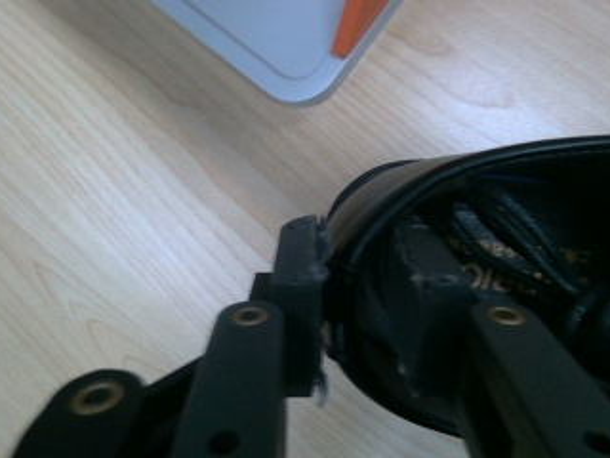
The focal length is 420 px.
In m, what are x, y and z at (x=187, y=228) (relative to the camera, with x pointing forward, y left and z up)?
(0.213, 0.060, 0.000)

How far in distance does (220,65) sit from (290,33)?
4.0 centimetres

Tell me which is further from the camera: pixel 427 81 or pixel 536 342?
pixel 427 81

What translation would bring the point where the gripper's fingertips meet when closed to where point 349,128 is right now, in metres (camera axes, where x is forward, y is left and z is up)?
(0.076, -0.008, 0.054)

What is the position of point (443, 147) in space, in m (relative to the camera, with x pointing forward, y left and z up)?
(0.178, -0.060, 0.035)

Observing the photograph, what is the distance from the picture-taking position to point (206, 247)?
211 millimetres

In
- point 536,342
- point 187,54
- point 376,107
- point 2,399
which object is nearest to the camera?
point 536,342

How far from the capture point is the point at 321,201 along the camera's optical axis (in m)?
0.194

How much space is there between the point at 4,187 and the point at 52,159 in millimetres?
39

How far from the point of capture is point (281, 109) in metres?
0.195

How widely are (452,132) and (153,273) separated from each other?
164 millimetres

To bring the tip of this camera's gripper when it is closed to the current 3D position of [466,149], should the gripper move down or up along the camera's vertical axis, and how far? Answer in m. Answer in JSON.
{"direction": "up", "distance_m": 0.042}

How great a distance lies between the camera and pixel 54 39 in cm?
22.5

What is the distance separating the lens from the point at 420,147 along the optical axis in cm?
18.0

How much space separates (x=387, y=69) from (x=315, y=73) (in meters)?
0.032

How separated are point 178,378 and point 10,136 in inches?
9.35

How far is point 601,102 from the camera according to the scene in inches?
6.25

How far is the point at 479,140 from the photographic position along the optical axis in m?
0.173

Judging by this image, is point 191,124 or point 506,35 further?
point 191,124

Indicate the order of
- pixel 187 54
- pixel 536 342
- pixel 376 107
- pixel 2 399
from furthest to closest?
pixel 2 399 > pixel 187 54 > pixel 376 107 > pixel 536 342

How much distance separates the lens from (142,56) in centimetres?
21.1

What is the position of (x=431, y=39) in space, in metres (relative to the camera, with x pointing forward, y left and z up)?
(0.175, -0.054, 0.081)

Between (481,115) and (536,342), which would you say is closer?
(536,342)

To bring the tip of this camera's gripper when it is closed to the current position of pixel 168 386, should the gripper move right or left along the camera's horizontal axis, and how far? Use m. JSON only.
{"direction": "left", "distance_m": 0.034}

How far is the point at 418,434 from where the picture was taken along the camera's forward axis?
0.625 ft

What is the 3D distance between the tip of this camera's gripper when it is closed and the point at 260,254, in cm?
9.8

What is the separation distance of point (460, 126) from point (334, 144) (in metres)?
0.055
